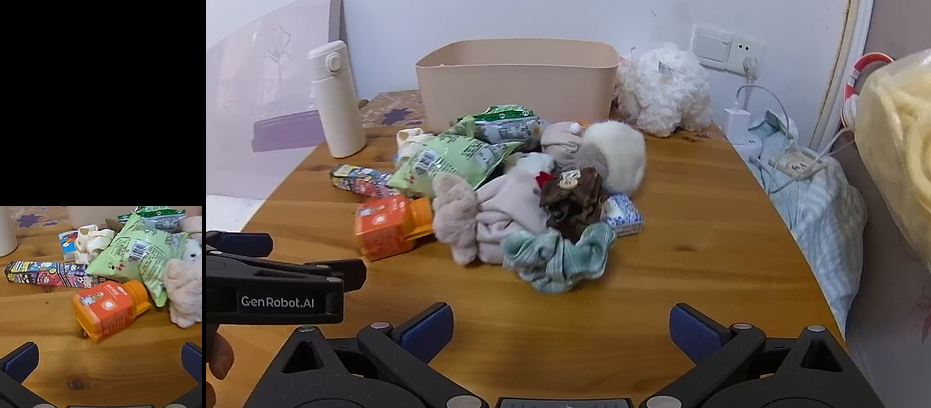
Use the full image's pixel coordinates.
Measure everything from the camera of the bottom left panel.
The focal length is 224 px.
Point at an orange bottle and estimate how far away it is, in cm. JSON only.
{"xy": [108, 314], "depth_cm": 23.0}
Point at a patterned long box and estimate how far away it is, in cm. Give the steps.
Position in the image: (47, 273)
Edge pixels: (56, 286), (57, 262)
Apparent size = √((57 - 56)² + (286 - 262)²) = 24 px
Physical size ≈ 3.4 cm
Distance from the camera = focal length · physical size / apparent size = 224 · 3.4 / 24 = 31.7 cm
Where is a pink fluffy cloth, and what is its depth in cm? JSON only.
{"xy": [198, 290], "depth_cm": 22.2}
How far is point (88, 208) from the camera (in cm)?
38.8
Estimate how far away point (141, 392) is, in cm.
19.9
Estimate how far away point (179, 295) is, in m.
0.228
